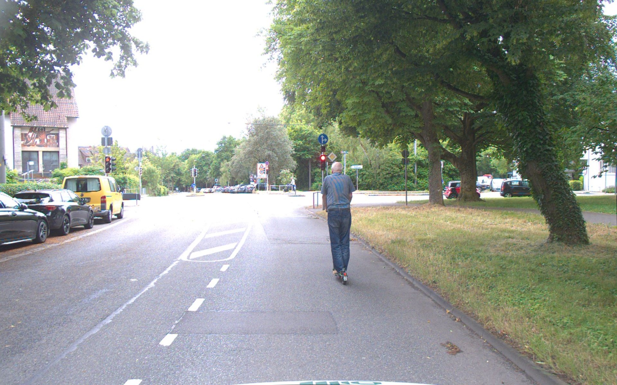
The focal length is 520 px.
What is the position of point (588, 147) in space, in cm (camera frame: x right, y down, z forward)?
(325, -48, 614)

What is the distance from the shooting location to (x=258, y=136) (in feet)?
227

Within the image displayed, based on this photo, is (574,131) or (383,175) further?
(383,175)

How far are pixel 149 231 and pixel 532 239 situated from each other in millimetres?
12402

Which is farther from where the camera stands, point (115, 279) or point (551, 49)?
point (115, 279)

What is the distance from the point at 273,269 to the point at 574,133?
5.51m

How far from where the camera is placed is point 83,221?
18246 mm

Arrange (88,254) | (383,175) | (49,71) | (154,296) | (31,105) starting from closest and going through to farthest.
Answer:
(154,296) < (88,254) < (49,71) < (31,105) < (383,175)

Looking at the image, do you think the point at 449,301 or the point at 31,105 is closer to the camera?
the point at 449,301

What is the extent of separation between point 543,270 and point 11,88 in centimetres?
1264

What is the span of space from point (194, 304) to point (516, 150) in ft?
22.6

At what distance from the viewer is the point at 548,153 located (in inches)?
379

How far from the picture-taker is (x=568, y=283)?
665cm

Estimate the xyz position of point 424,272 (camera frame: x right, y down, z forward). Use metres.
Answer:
(1.76, 1.25, 8.17)

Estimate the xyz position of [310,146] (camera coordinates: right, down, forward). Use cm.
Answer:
(-50, -626, 7862)

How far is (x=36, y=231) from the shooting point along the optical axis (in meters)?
14.1

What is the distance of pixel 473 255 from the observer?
9.23 meters

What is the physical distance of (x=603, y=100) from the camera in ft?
19.1

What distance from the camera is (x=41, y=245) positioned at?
44.6 ft

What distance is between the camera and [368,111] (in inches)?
840

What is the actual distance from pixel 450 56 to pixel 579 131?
10.5ft

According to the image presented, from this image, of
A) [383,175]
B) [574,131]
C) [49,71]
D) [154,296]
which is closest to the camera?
[574,131]

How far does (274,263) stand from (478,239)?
4445mm
